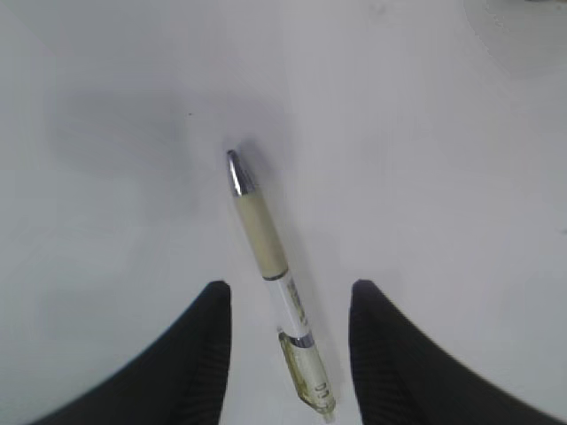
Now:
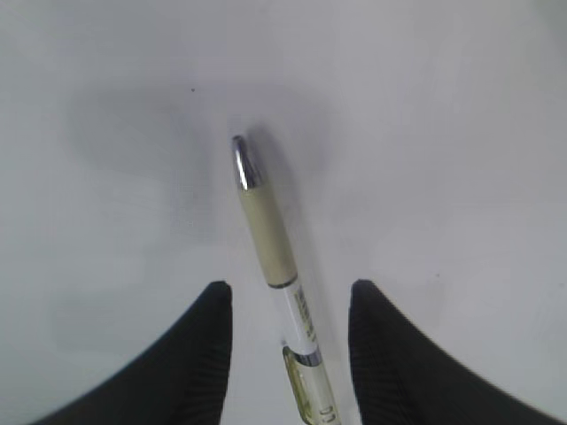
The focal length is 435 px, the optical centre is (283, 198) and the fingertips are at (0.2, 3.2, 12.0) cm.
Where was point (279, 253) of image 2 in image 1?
[271, 249]
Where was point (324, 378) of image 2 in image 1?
[317, 357]
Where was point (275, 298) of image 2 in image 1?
[269, 289]
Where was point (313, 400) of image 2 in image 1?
[308, 378]
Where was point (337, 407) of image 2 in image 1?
[330, 384]
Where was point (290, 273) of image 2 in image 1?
[282, 266]
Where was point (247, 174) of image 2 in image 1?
[241, 182]
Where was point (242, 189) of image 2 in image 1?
[236, 195]
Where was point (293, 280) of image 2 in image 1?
[285, 272]
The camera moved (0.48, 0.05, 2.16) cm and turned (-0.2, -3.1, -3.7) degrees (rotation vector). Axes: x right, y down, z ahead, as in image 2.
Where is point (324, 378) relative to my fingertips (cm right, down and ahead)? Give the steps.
Match in image 1: (317, 357)
Lens distortion: small
Corrected for the turn = (317, 357) rotated by (0.2, 3.1, 3.7) degrees = (330, 359)
Disparity in y = 359 - 378 = -19 px
Pixels from centre = 359 - 198 = 161 px
Depth = (focal length * move down - pixels from centre * move ahead) / disparity = (435 * 0.05 - 161 * 2.16) / (-19) = (21.75 - 347.76) / (-19) = -326.01 / (-19) = 17.2 cm
Right of the camera = (x - centre x) * depth / focal length = (324 - 283) * 17.2 / 435 = 1.6 cm
Down from the camera = (y - centre y) * depth / focal length = (378 - 198) * 17.2 / 435 = 7.1 cm
Offset = (right, down, depth) - fingertips = (1.6, 7.1, 17.2) - (0.2, 3.2, 12.0) = (1.4, 3.9, 5.2) cm
Between the fingers? no
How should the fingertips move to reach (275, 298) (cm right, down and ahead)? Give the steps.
Match in image 1: (269, 289)
Lens distortion: small
Corrected for the turn = (269, 289) rotated by (0.2, 3.1, 3.7) degrees = (287, 287)
Disparity in x = 287 - 275 = 12 px
Pixels from centre = 287 - 283 = 4 px
Depth = (focal length * move right - pixels from centre * move ahead) / disparity = (435 * 0.48 - 4 * 2.16) / 12 = (208.8 - 8.64) / 12 = 200.16 / 12 = 16.7 cm
Right of the camera = (x - centre x) * depth / focal length = (275 - 283) * 16.7 / 435 = -0.3 cm
Down from the camera = (y - centre y) * depth / focal length = (298 - 198) * 16.7 / 435 = 3.8 cm
Offset = (right, down, depth) - fingertips = (-0.3, 3.8, 16.7) - (0.2, 3.2, 12.0) = (-0.5, 0.6, 4.7) cm
Between the fingers? no
